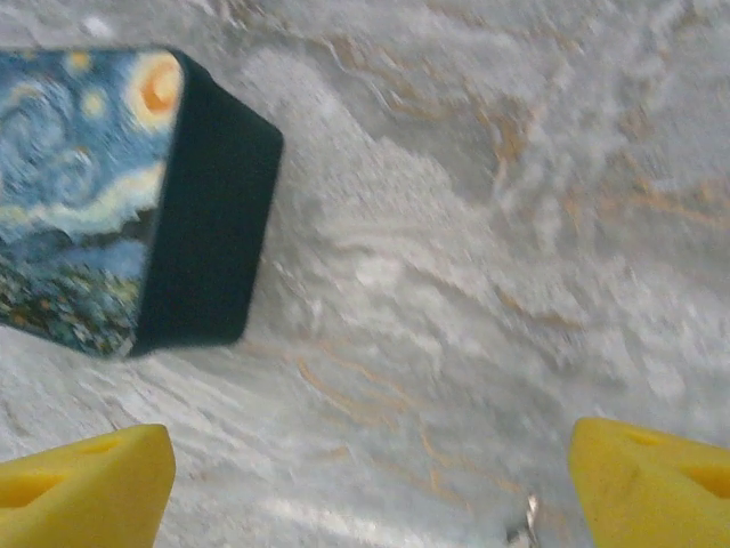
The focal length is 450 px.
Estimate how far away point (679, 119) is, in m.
0.18
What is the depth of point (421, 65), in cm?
21.9
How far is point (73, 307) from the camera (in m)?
0.18
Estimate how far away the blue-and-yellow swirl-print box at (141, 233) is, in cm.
18.4
